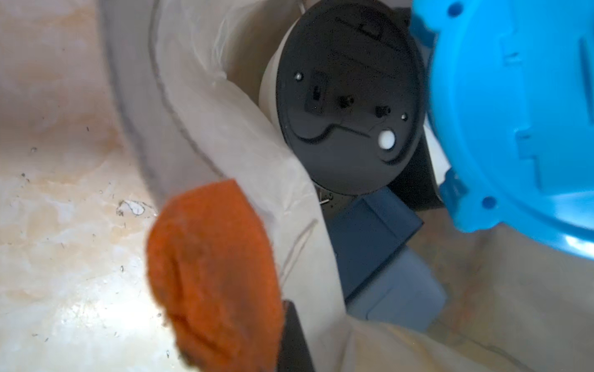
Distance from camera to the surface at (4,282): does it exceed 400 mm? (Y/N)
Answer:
N
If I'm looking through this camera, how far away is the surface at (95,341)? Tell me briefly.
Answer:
The depth is 219 mm.
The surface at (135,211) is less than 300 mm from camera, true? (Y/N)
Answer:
Y
